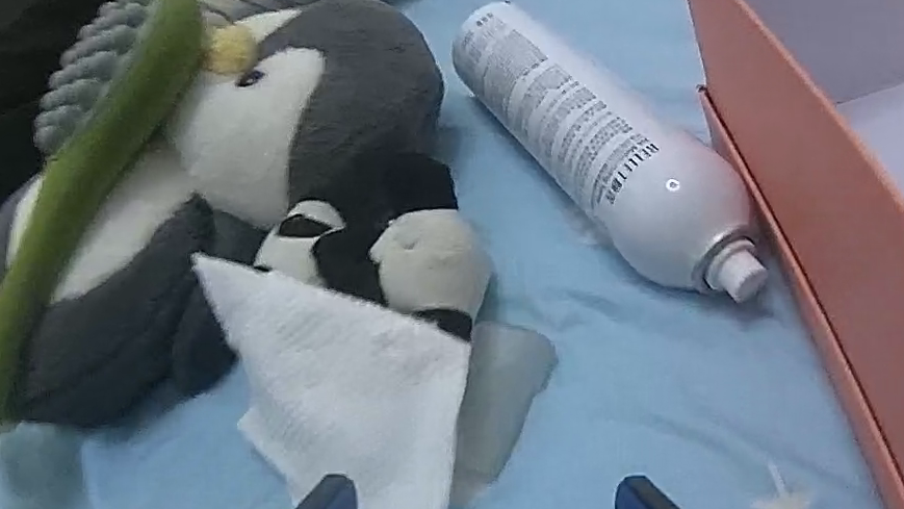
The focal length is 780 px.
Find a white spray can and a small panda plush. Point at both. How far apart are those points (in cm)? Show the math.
White spray can: at (607, 154), depth: about 31.8 cm
Small panda plush: at (366, 257), depth: about 33.6 cm
Offset in the image plane: about 11.1 cm
Depth offset = 33.6 - 31.8 = 1.8 cm
Total distance = sqrt(offset in the image plane^2 + depth offset^2) = sqrt(11.1^2 + 1.8^2) = 11.2 cm
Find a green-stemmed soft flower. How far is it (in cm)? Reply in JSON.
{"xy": [54, 248], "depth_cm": 34.1}
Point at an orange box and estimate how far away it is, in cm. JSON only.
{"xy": [885, 248], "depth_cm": 17.6}
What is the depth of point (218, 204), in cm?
36.6
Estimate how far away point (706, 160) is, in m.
0.297
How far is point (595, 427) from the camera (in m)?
0.293
